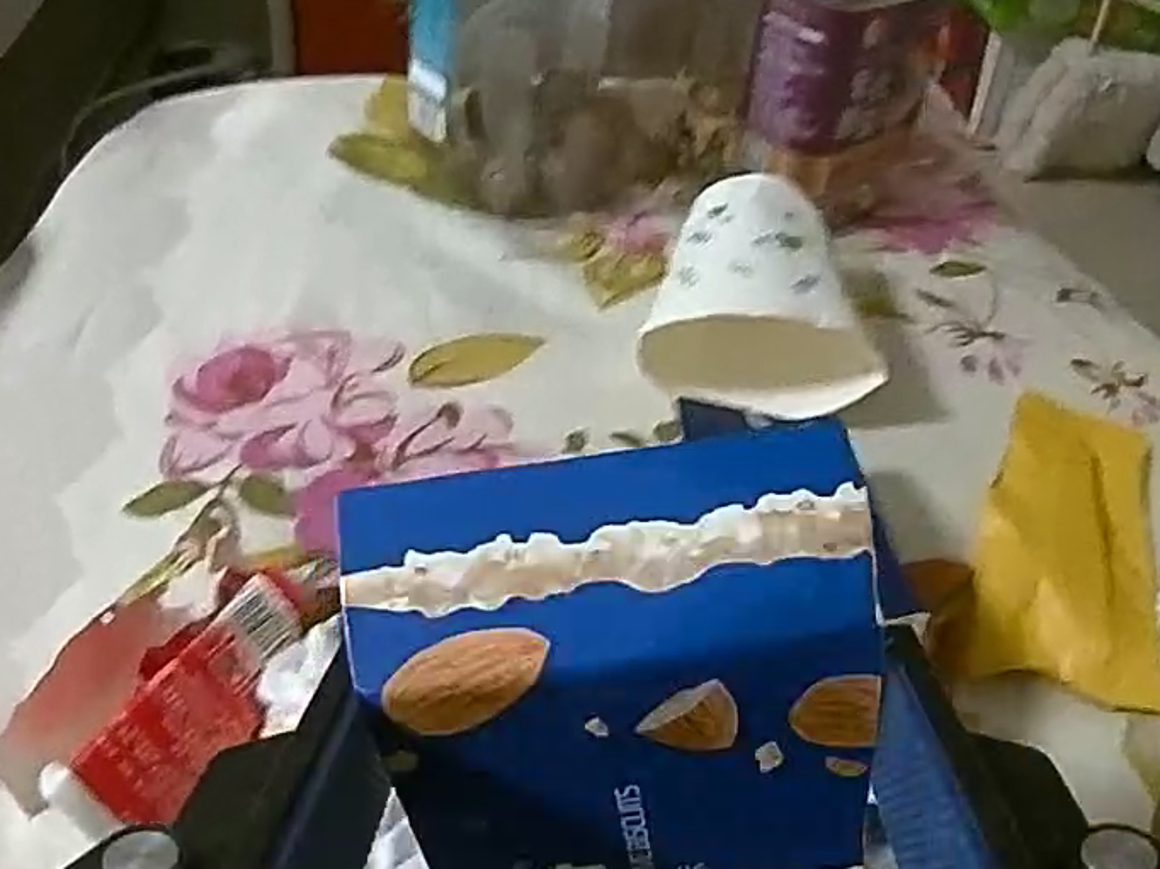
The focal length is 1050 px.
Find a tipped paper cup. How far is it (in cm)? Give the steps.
Location: (757, 310)
Edges: (636, 357), (837, 272)
Size in pixels = sqrt((837 - 636)**2 + (357 - 272)**2) = 218 px
Physical size ~ 7.7 cm
Distance from the camera = focal length * physical size / size in pixels = 1050 * 7.7 / 218 = 37.1 cm
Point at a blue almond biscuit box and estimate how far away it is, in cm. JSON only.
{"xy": [621, 718], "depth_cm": 10.4}
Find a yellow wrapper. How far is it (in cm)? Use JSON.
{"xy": [1072, 582], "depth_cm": 32.1}
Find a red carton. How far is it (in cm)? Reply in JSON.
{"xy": [145, 735], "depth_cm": 22.9}
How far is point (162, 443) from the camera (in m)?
0.344
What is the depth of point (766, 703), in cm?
10.5
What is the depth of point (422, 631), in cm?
10.3
